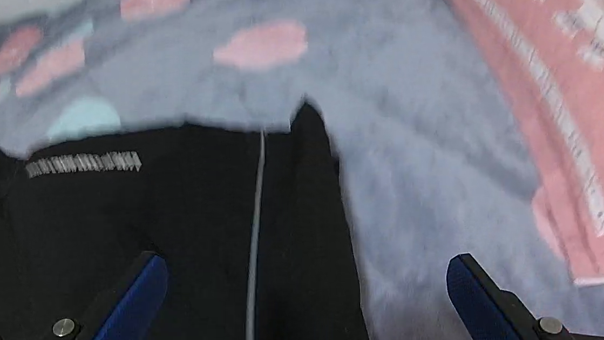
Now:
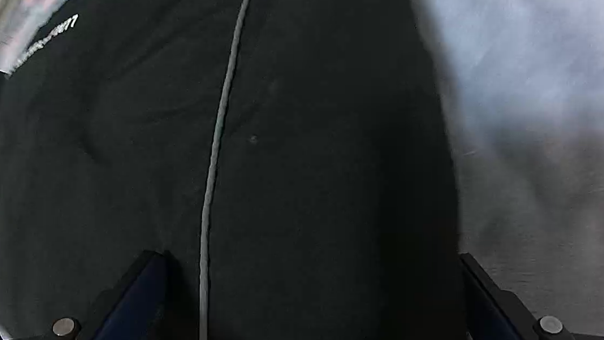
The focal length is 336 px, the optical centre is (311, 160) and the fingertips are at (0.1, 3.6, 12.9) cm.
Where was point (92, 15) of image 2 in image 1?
[149, 165]
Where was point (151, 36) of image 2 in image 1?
[194, 199]
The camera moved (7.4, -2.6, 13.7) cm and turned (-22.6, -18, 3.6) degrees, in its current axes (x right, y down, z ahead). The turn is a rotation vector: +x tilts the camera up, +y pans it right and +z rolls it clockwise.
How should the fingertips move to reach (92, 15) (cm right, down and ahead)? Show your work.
In image 1: (149, 165)
Lens distortion: too large to triangulate
Depth by eye ≈ 16.7 cm
Right of the camera ≈ -14.0 cm
Down from the camera ≈ -9.3 cm
From the fingertips = (right, down, depth) − fingertips = (-14.0, -9.3, 16.7) − (0.1, 3.6, 12.9) = (-14.1, -12.9, 3.8) cm
If I closed now, would that point be between the fingertips? no
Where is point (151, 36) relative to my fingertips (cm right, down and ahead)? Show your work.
In image 1: (194, 199)
Lens distortion: too large to triangulate
Depth by eye ≈ 14.6 cm
Right of the camera ≈ -7.9 cm
Down from the camera ≈ -6.2 cm
From the fingertips = (right, down, depth) − fingertips = (-7.9, -6.2, 14.6) − (0.1, 3.6, 12.9) = (-8.0, -9.8, 1.7) cm
If I closed now, would that point be between the fingertips? no
